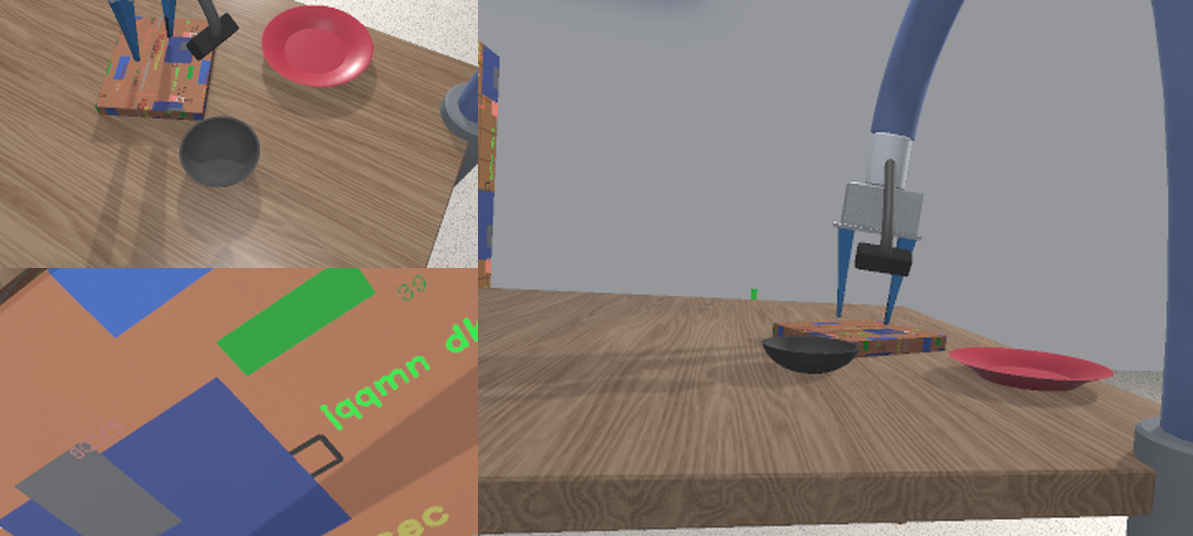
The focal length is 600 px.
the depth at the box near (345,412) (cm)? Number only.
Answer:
10.2
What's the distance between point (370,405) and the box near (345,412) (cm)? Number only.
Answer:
0.4
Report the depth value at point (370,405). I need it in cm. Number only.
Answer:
10.1
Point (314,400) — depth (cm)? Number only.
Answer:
10.0
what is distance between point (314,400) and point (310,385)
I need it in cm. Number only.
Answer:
0.3
